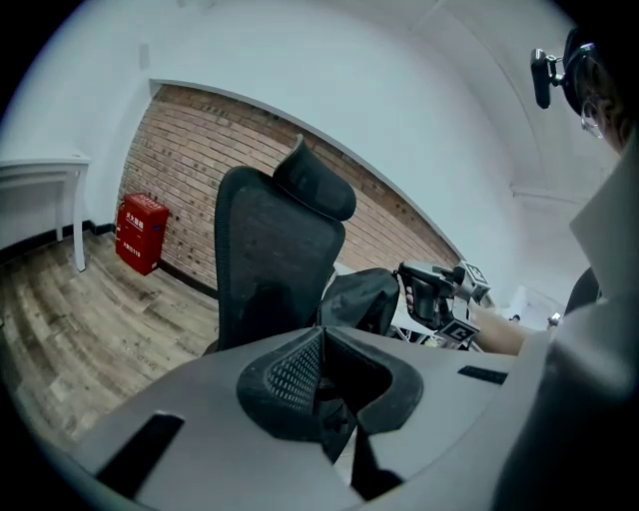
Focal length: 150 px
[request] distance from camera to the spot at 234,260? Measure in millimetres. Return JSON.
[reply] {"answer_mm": 307}
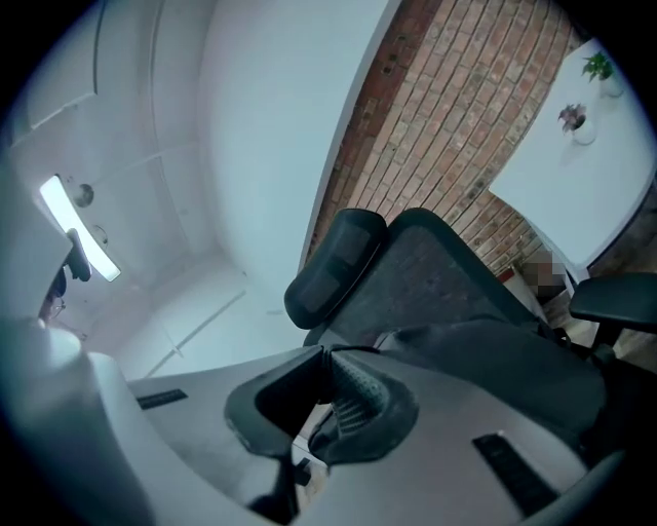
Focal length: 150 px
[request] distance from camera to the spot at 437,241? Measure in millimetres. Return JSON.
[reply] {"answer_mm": 299}
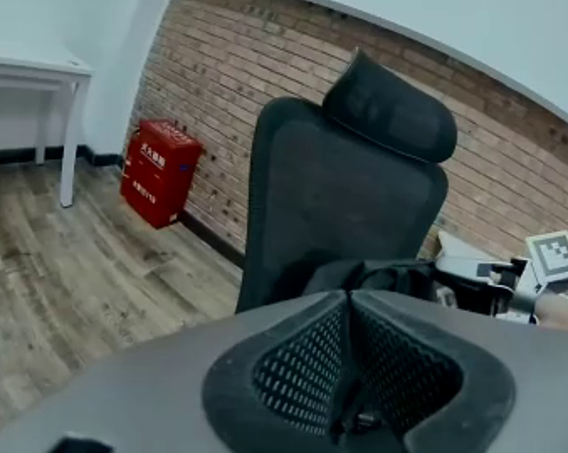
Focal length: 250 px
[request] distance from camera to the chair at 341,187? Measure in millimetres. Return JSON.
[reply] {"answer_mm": 485}
